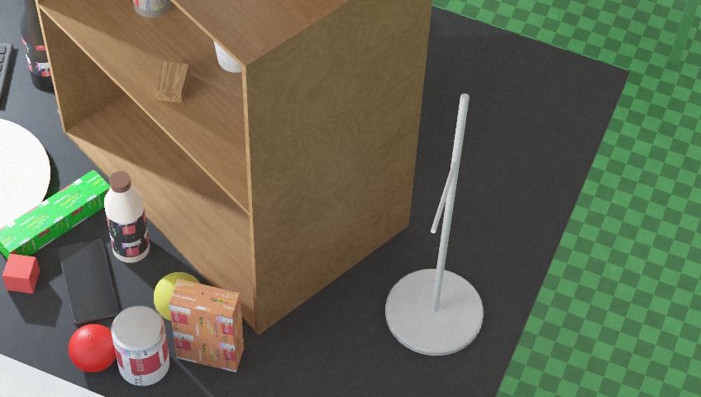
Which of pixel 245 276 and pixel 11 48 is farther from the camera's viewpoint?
pixel 11 48

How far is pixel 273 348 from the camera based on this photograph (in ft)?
7.13

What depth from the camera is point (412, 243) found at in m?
2.29

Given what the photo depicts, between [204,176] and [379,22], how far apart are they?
0.60 m

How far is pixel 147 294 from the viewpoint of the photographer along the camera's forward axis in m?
2.22

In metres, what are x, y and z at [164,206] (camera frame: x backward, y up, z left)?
(-2.305, -0.012, 0.291)

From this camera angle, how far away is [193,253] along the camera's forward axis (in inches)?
88.82

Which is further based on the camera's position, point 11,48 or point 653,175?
point 653,175

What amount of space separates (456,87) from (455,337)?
0.49 metres

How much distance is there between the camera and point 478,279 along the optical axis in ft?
7.39

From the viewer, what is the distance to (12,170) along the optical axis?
2.34 metres

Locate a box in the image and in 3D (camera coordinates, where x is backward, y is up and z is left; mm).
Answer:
(54, 216), at (-2252, -27, 453)

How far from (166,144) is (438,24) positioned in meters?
0.53

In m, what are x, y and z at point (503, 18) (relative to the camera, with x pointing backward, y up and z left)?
(-3.697, 0.451, -0.382)

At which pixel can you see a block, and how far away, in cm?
(172, 82), 203.1 cm

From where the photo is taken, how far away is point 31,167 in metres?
2.34

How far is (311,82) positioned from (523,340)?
1485 mm

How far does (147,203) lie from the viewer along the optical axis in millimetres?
2308

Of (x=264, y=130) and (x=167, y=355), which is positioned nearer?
(x=264, y=130)
